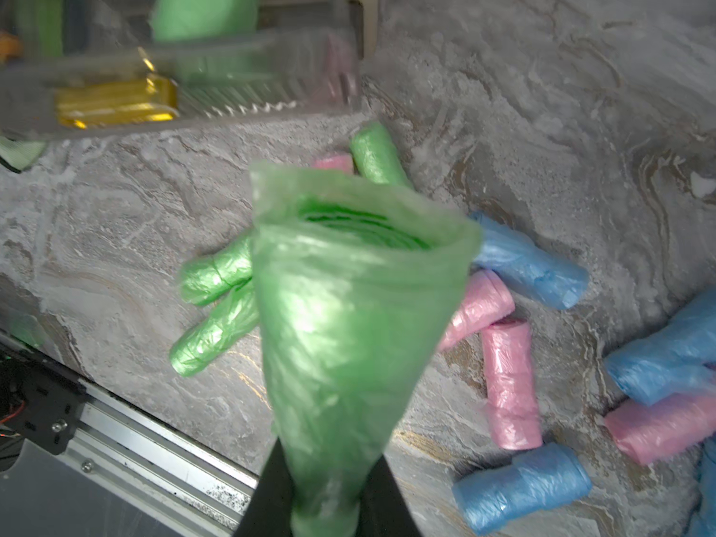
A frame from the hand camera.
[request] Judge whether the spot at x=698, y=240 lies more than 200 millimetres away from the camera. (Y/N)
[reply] Y
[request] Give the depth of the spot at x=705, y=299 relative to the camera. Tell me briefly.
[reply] The spot at x=705, y=299 is at a depth of 282 millimetres.
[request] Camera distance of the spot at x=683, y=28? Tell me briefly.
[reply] In camera coordinates, the spot at x=683, y=28 has a depth of 292 millimetres.
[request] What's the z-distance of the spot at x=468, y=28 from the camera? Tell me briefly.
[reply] From the viewpoint of this photo, the spot at x=468, y=28 is 295 millimetres away.
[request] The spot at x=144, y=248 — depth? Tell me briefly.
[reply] In this image, the depth of the spot at x=144, y=248 is roughly 314 millimetres.
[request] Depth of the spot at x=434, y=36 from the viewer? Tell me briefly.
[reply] The spot at x=434, y=36 is at a depth of 296 millimetres.
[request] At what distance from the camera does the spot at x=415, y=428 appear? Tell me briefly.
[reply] From where the picture was taken, the spot at x=415, y=428 is about 313 millimetres away.
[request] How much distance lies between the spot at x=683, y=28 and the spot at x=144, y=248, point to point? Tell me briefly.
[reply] The spot at x=144, y=248 lies at a distance from the spot at x=683, y=28 of about 527 millimetres.
